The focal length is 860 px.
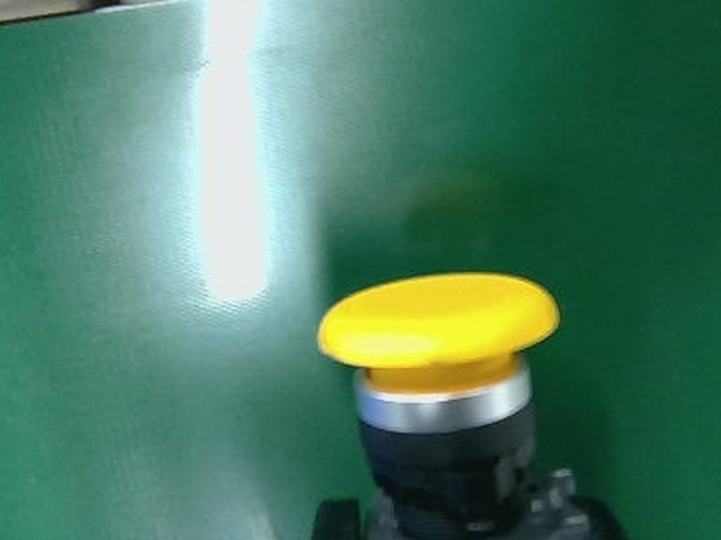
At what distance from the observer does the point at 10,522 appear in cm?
21.6

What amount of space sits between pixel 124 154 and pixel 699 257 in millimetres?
129

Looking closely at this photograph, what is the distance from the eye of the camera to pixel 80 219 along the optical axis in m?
0.196

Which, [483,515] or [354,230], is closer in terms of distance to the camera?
[483,515]

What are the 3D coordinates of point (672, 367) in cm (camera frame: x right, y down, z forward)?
(7.0, 2.2, 19.1)

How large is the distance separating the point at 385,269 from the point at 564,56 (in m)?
0.060

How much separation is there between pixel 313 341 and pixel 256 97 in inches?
2.22

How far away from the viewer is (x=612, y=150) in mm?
181

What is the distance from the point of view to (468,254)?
7.47 inches

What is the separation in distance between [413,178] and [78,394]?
9.4 cm

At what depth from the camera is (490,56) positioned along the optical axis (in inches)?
7.06

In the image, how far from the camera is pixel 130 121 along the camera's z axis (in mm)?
190

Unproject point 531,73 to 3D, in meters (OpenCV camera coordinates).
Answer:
(0.036, -0.042, 0.179)

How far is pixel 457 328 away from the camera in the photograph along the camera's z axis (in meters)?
0.137

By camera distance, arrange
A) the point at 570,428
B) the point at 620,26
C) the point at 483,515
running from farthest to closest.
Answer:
the point at 570,428 > the point at 620,26 > the point at 483,515

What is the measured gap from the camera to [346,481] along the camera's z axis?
0.205 m

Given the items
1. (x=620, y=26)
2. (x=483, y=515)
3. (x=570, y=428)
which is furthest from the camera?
(x=570, y=428)

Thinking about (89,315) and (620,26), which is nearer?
(620,26)

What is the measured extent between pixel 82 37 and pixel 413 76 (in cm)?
7.1

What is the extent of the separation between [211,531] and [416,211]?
0.093 m

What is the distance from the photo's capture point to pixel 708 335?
0.188m

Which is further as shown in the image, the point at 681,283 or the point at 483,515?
the point at 681,283

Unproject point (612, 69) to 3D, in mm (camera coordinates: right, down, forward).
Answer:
(53, -42, 177)
